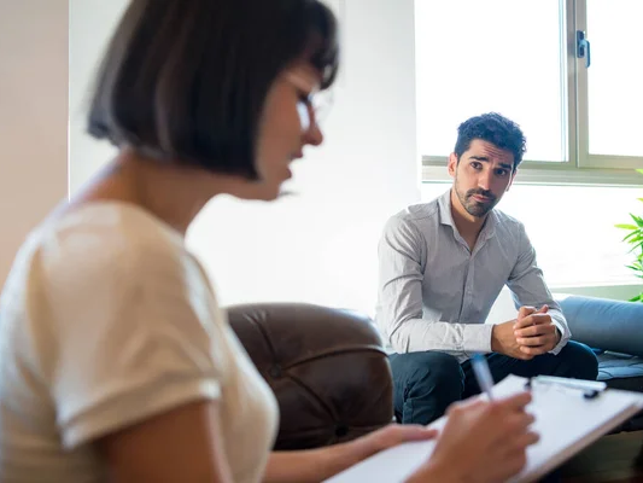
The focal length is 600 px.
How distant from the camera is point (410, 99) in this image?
252cm

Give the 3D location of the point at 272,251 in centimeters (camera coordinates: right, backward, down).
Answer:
(-19, -229, 4)

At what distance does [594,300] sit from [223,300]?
154 cm

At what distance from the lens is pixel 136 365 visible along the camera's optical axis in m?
0.42

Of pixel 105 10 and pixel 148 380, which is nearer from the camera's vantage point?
pixel 148 380

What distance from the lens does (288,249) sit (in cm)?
231

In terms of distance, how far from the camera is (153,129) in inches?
20.5

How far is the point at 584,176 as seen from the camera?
10.7 feet

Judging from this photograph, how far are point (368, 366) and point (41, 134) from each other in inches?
46.6

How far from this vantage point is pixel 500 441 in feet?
1.93

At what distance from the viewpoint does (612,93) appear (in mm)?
3396

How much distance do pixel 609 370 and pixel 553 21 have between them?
6.53ft

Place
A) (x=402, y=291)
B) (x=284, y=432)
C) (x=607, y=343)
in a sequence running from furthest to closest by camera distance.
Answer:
(x=607, y=343)
(x=402, y=291)
(x=284, y=432)

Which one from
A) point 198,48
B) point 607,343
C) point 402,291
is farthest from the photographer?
point 607,343

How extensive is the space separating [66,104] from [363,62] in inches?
47.7

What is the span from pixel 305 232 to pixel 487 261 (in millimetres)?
696

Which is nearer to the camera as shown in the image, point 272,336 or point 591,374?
point 272,336

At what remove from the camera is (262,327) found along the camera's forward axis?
108 cm

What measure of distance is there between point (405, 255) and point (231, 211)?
2.27 ft

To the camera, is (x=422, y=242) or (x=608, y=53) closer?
(x=422, y=242)

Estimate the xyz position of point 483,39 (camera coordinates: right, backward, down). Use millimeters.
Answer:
(815, -3020, -1020)

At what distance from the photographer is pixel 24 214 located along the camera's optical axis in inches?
66.0

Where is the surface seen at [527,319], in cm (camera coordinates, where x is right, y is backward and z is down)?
(58, -170, 22)
